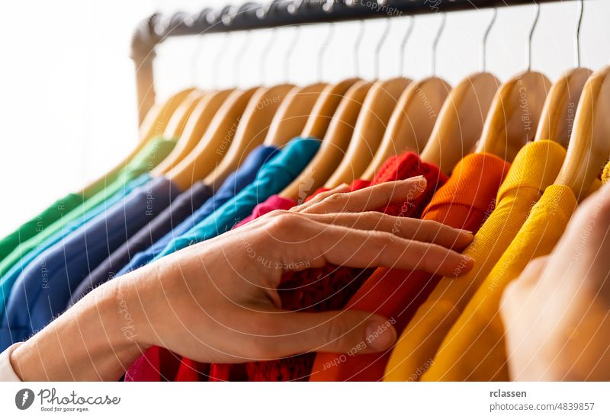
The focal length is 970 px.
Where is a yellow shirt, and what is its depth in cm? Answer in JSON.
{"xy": [485, 257], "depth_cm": 89.6}
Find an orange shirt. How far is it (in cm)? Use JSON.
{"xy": [416, 284], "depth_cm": 90.6}
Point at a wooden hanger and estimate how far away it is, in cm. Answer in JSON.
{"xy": [330, 144], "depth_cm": 124.7}
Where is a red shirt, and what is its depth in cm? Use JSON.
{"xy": [338, 278], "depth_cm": 91.5}
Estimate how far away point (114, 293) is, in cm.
92.3
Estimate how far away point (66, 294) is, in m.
1.119
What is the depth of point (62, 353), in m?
0.957
